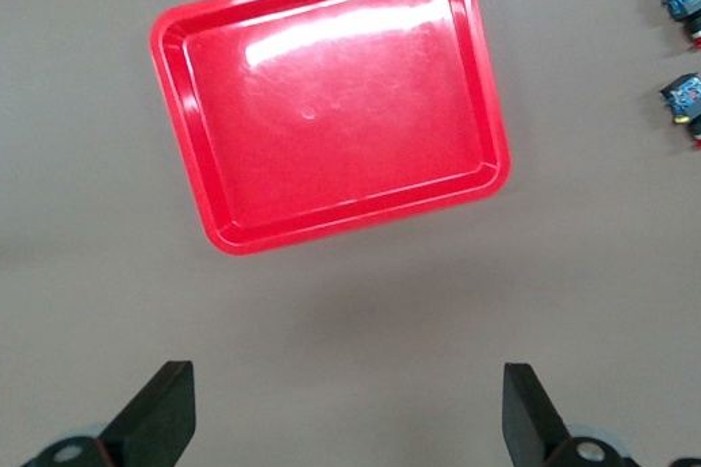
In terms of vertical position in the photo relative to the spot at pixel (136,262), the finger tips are further down.
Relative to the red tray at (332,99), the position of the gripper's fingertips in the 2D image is lower.
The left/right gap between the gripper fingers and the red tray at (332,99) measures 0.045 metres to the left.
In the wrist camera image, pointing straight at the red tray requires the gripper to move up.
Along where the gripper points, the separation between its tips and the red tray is 0.409 metres.
